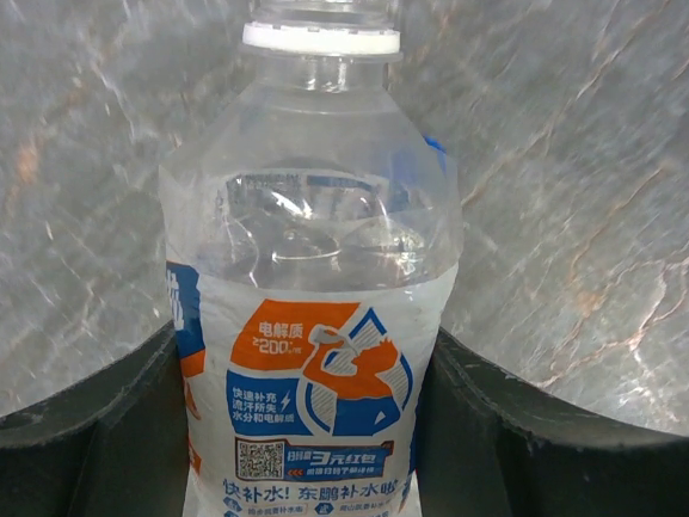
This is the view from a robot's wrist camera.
Does the uncapped bottle at 311,268 sit beyond the 0.05 metres mark from the camera?
[A] Yes
[B] No

[A]

Distance, the uncapped bottle at 311,268 to the spot at 302,118 in metres?

0.028 metres

What's the depth to the spot at 232,197?
[A] 0.010 metres
[B] 0.093 metres
[C] 0.021 metres
[D] 0.044 metres

[B]

Taking depth into account, what's the distance between the spot at 410,67 and the spot at 185,184?
[A] 0.171 metres
[B] 0.103 metres

[A]

depth check: the spot at 302,118 vs the spot at 410,67, which is farther
[A] the spot at 302,118
[B] the spot at 410,67

[B]

depth check: the spot at 185,184 vs the spot at 459,55, which is farther
[A] the spot at 459,55
[B] the spot at 185,184

[A]

Where along the depth axis is the spot at 506,479, counting from the camera?
[A] 0.140 metres
[B] 0.071 metres

[B]

